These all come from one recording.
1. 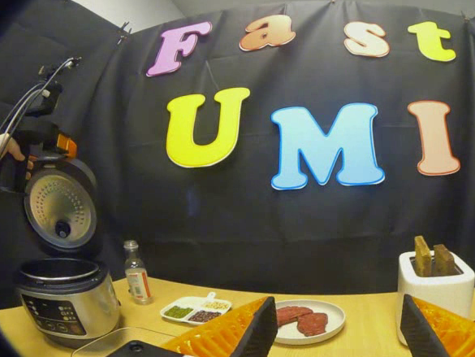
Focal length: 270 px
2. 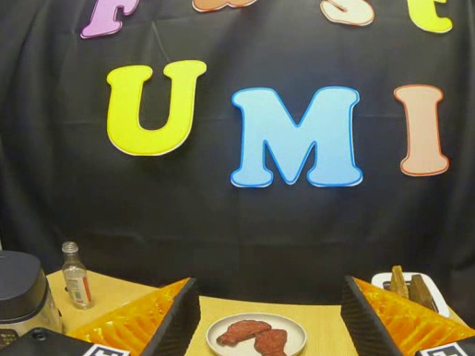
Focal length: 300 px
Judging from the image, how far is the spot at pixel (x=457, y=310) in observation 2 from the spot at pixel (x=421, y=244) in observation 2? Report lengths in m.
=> The distance is about 0.307 metres.
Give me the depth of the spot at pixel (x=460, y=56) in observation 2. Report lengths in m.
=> Estimated at 0.708 metres.
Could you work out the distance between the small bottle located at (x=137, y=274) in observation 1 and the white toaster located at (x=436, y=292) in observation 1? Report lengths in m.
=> roughly 0.680 metres
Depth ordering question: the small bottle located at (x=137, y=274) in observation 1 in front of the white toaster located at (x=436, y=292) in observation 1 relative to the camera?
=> No.
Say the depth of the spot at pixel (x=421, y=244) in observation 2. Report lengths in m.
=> The camera is 0.728 metres from the spot at pixel (x=421, y=244) in observation 2.
